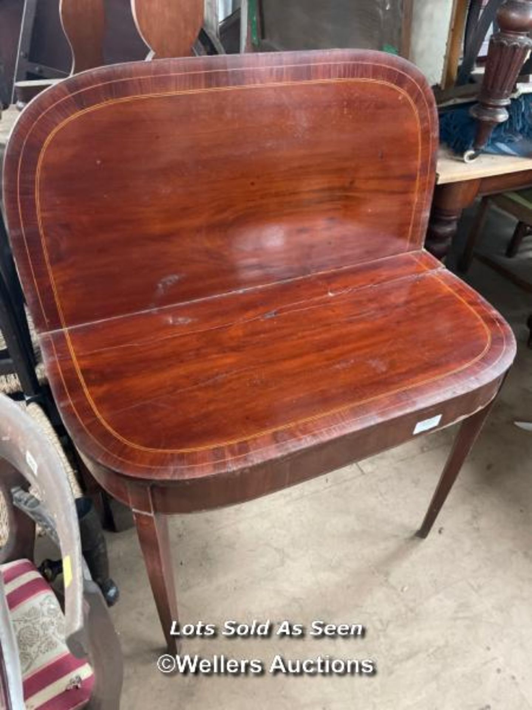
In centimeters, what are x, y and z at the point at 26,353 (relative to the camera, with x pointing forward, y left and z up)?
(114, 50, 0)

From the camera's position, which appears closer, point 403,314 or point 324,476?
point 403,314

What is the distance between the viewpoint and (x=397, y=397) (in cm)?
88

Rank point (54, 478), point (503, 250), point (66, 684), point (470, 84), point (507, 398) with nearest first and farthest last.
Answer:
point (54, 478)
point (66, 684)
point (470, 84)
point (507, 398)
point (503, 250)

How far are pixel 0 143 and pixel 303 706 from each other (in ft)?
4.20

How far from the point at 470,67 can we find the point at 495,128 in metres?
0.18

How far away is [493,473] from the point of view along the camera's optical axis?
1.57m

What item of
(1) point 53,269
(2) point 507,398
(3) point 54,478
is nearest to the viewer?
(3) point 54,478

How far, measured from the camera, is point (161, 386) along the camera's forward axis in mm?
863

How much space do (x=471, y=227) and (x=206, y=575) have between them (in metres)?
1.77

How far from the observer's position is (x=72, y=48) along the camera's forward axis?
1004 mm

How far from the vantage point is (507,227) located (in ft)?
8.71

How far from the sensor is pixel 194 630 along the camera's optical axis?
1.22 m

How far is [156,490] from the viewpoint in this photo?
0.77 metres

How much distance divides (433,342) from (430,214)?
478 millimetres

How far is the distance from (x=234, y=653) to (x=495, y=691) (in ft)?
1.82

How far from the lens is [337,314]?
104 centimetres

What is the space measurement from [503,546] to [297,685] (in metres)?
0.63

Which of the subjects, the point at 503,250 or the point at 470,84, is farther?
the point at 503,250

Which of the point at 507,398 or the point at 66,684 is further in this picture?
the point at 507,398

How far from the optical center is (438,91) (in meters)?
1.35

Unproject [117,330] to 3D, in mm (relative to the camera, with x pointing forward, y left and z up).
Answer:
(962, 263, 43)

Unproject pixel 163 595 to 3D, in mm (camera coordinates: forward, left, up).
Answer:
(990, 187, -438)
